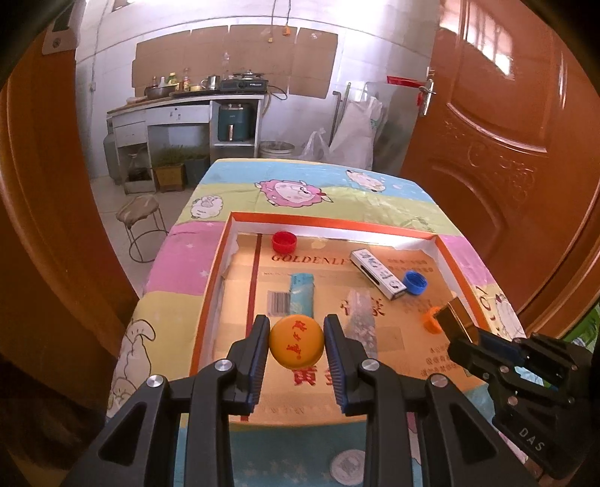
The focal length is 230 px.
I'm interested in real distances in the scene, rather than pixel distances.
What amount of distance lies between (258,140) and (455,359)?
5.611 ft

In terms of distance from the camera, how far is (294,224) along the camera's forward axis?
11.35 inches

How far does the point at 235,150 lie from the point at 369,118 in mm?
963

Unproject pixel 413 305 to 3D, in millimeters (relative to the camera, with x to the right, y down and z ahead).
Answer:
(132, 50, 236)

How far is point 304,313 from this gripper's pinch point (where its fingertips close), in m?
0.072

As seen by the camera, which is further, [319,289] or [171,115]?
[171,115]

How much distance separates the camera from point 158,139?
4.459 ft

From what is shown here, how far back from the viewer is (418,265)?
29.0 cm

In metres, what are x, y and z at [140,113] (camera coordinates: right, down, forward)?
(-1.113, -1.047, 1.073)

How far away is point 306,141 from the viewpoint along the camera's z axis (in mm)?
1813

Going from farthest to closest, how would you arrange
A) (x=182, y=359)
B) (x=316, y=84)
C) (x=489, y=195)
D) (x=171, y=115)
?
(x=316, y=84) > (x=171, y=115) > (x=489, y=195) > (x=182, y=359)

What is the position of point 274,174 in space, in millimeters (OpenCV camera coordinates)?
(-49, -181, 452)

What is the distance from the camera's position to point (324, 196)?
0.404 metres

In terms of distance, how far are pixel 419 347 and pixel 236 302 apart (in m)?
0.191

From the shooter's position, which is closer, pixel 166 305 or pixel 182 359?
pixel 182 359

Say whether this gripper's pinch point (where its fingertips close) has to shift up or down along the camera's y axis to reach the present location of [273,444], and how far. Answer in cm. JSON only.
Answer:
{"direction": "down", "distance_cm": 10.1}

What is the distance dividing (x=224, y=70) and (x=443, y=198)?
1.873m

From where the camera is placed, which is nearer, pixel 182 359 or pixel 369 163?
pixel 182 359

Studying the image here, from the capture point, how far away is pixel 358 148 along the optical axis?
1.260m

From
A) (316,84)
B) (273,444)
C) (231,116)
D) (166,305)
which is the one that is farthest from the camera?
(316,84)

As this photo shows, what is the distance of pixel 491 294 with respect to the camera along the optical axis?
280 mm

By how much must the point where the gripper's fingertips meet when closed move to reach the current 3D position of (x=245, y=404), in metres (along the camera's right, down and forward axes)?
(-0.018, 0.014, -0.064)

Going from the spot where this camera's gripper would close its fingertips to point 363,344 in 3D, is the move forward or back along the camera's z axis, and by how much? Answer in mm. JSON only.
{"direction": "forward", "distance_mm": 48}

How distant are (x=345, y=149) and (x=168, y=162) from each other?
1343 mm

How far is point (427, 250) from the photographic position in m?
0.312

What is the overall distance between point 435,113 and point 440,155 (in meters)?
0.199

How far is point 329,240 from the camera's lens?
0.304 m
